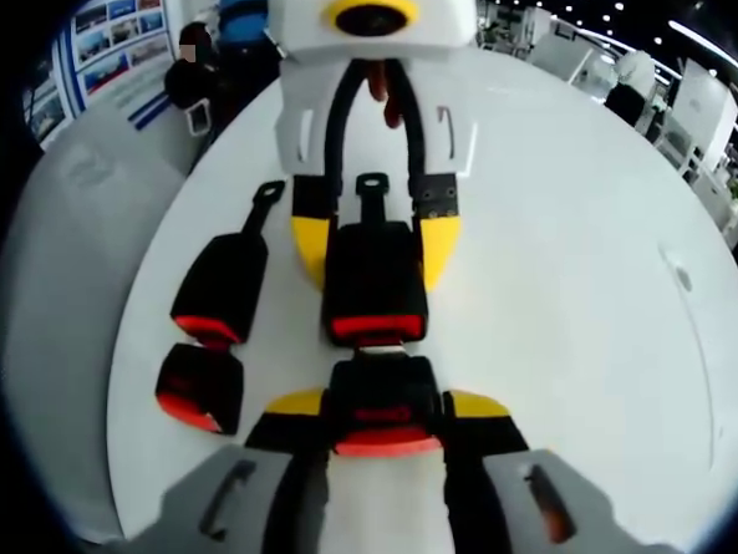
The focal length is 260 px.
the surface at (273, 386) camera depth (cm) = 13.2
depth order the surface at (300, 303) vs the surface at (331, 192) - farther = surface at (300, 303)
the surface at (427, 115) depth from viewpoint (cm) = 10.7
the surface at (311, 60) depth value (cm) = 8.9
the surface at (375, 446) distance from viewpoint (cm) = 9.7
